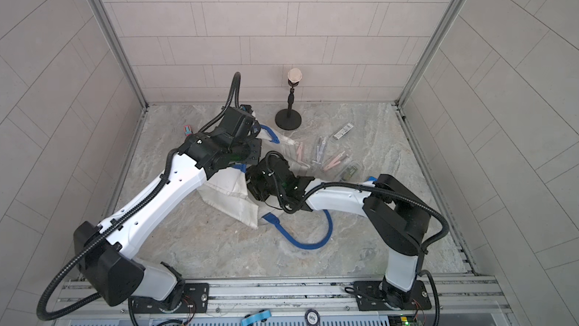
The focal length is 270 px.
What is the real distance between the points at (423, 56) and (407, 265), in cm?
81.9
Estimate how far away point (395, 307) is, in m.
0.715
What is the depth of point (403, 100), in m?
1.222
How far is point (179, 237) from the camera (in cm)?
84.6
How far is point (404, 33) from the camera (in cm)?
100.5
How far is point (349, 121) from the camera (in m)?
1.161
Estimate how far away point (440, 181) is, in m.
1.024
